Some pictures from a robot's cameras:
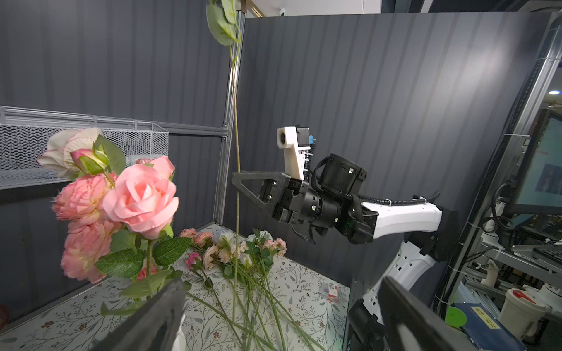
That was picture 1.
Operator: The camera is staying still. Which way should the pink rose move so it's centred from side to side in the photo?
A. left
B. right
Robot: B.
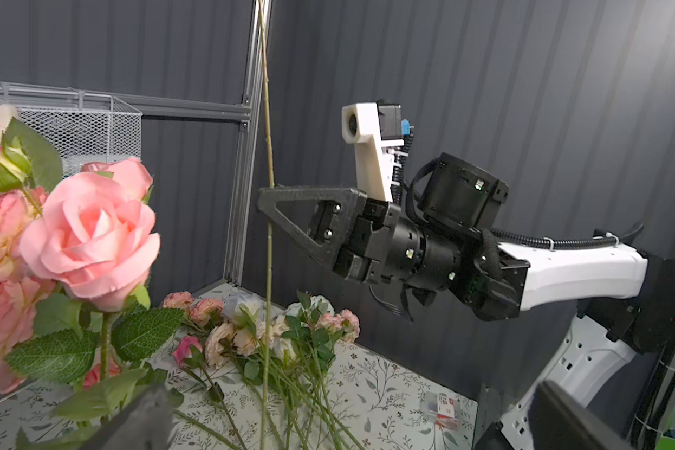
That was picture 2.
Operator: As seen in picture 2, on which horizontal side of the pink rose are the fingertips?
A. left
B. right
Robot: B.
